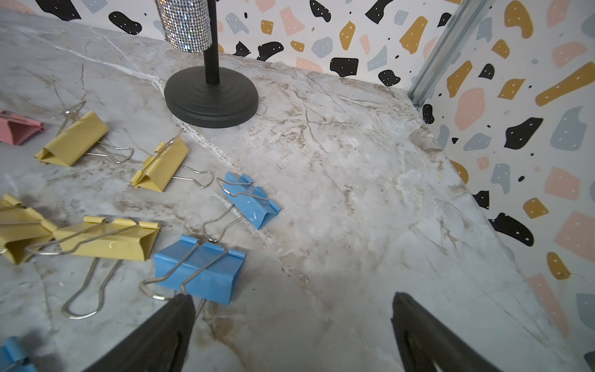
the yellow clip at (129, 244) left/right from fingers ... Left by 0.109 m
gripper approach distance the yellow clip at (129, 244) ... 0.043 m
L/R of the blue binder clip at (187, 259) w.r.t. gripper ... Left
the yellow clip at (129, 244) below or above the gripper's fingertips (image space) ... Above
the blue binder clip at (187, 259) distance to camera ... 0.134 m
